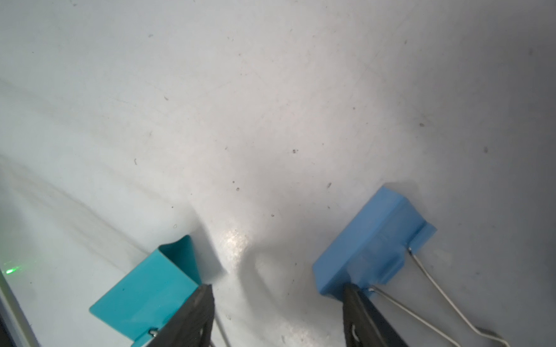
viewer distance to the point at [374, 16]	4.0 in
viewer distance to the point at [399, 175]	3.9 in
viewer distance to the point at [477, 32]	3.7 in
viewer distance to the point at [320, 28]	4.2 in
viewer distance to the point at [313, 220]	4.1 in
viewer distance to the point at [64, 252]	5.3 in
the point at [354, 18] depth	4.1 in
